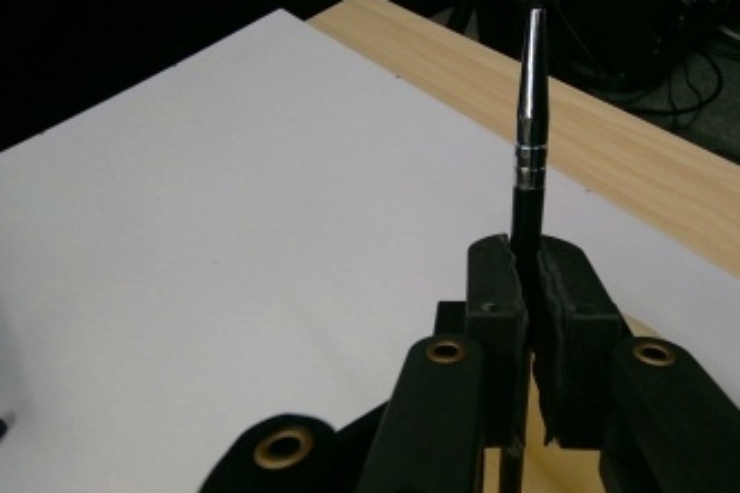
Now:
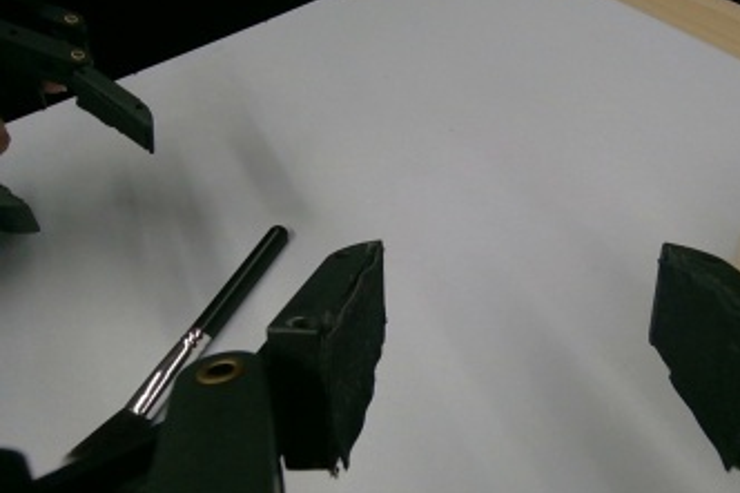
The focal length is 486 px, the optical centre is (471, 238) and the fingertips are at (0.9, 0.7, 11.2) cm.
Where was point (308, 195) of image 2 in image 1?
[37, 381]
